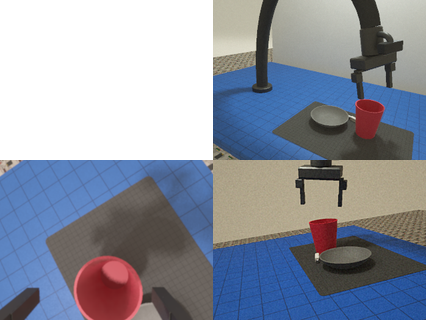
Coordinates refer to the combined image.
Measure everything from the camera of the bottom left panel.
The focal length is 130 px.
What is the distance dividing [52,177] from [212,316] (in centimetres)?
40.5

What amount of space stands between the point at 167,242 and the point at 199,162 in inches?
6.44

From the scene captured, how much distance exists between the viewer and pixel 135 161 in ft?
0.87

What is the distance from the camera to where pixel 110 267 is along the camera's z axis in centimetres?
25.8

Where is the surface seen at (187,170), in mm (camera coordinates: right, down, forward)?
(153, -133, 250)

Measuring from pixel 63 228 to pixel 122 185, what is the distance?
149 millimetres

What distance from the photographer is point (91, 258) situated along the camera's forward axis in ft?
0.88

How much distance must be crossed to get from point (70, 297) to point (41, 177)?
0.858ft

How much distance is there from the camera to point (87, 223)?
27.3cm

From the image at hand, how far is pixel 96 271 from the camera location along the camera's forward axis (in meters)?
0.23

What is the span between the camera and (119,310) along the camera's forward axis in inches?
7.21

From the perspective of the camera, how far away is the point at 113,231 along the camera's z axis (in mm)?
264

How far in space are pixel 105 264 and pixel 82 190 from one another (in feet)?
0.52

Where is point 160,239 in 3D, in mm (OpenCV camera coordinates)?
(101, -1, 250)

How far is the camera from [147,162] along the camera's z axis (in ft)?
0.86

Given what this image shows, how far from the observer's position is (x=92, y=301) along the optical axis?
19.4 cm

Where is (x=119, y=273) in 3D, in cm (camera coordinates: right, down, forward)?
(2.5, 6.2, 25.4)
